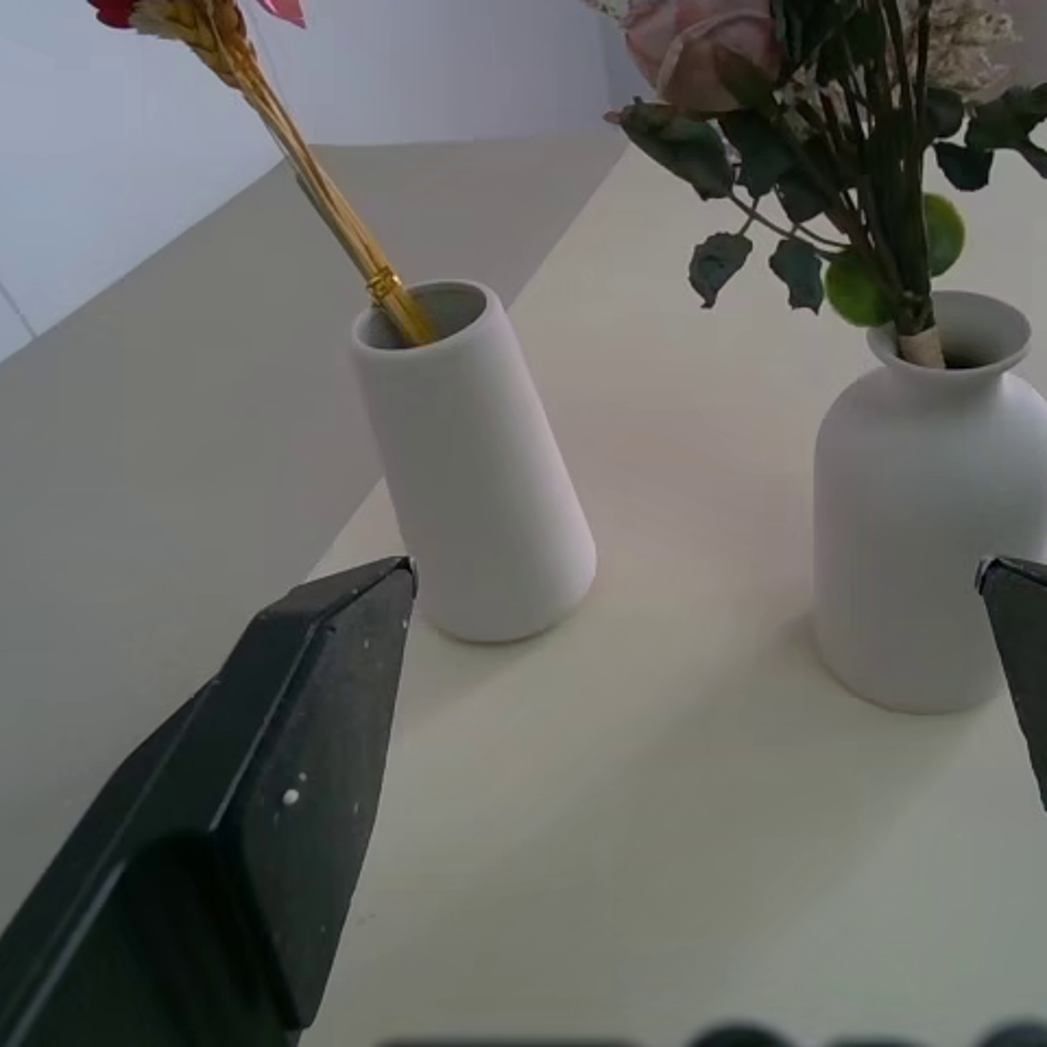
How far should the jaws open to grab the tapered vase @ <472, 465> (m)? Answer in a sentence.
For the tapered vase @ <472, 465>, the width is 0.070 metres.

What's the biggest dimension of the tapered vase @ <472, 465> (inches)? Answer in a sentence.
The object referred to as the tapered vase @ <472, 465> is roughly 6.0 inches long.

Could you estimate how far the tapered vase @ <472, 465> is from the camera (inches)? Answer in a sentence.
The camera sees the tapered vase @ <472, 465> at a depth of 12.6 inches.

